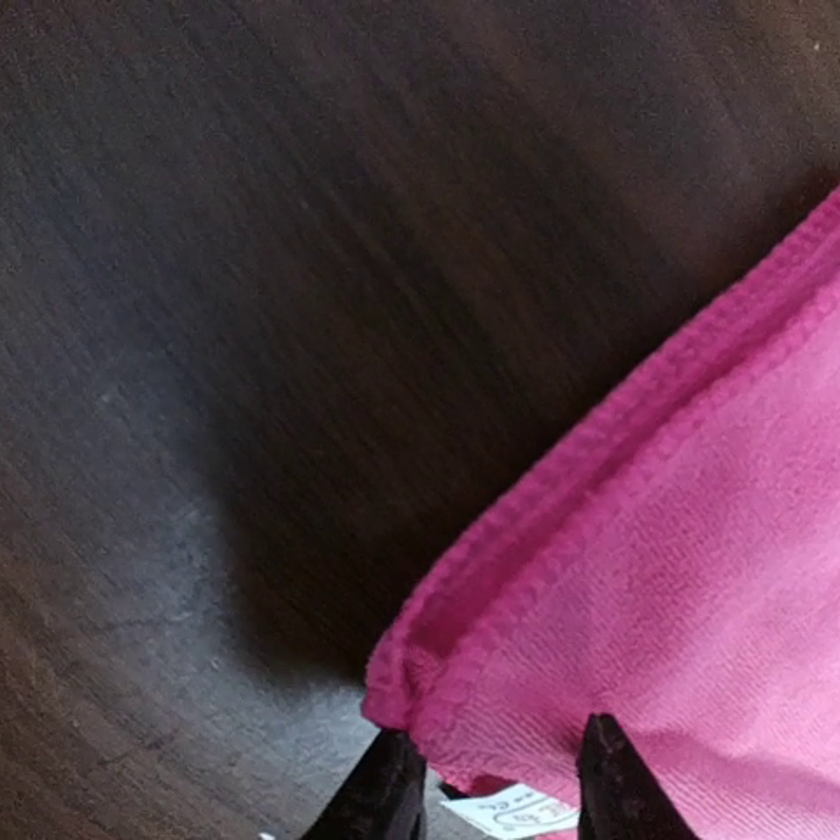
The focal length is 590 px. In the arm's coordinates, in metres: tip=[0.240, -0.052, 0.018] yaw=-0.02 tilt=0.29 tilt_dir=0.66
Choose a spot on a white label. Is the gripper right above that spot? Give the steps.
White label: pixel (520, 812)
Where the gripper would land: (500, 742)
Gap right in the picture ≈ 0.006 m
Gap up in the picture ≈ -0.026 m
Picture right, in the arm's axes = (cos(yaw), sin(yaw)) = (cos(-0.02), sin(-0.02)) = (1.000, -0.020)
Picture up, in the arm's axes = (-sin(yaw), cos(yaw)) = (0.020, 1.000)
Move = gap right × picture right + gap up × picture up = 0.006 × (1.000, -0.020) + (-0.026) × (0.020, 1.000) = (0.005, -0.026) m
Goal = tip + move = (0.240, -0.052) + (0.005, -0.026) = (0.245, -0.078) m
Length of the move = √(0.005² + (-0.026)²) = 0.026 m
Lined up (within 0.02 m)? 0.026 ≥ 0.02, so no
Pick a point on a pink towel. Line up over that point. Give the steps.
Pink towel: pixel (762, 564)
Where the gripper would land: (500, 742)
Gap right in the picture ≈ 0.050 m
Gap up in the picture ≈ 0.027 m
Picture right, in the arm's axes = (cos(yaw), sin(yaw)) = (cos(-0.02), sin(-0.02)) = (1.000, -0.020)
Picture up, in the arm's axes = (-sin(yaw), cos(yaw)) = (0.020, 1.000)
Move = gap right × picture right + gap up × picture up = 0.050 × (1.000, -0.020) + 0.027 × (0.020, 1.000) = (0.051, 0.026) m
Goal = tip + move = (0.240, -0.052) + (0.051, 0.026) = (0.291, -0.026) m
Length of the move = √(0.051² + 0.026²) = 0.057 m
Lined up before the move (within 0.02 m)? 0.057 ≥ 0.02, so no
